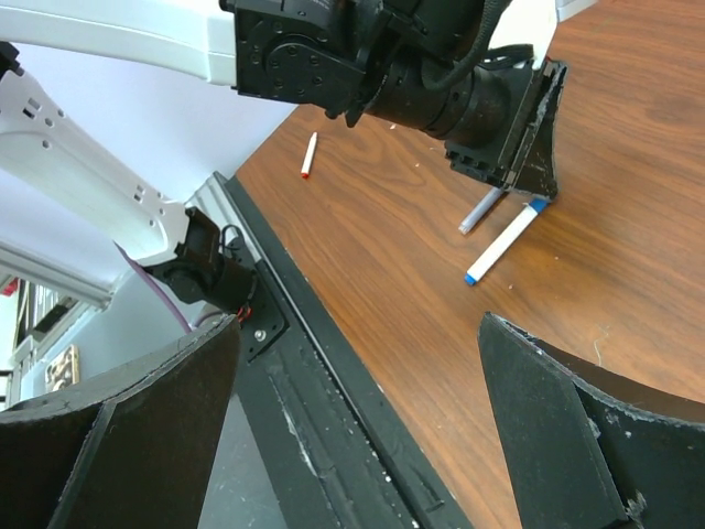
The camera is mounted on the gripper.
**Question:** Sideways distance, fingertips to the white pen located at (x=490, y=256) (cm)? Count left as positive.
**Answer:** -12.3

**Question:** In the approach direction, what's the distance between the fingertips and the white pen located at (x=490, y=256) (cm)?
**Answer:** 19.1

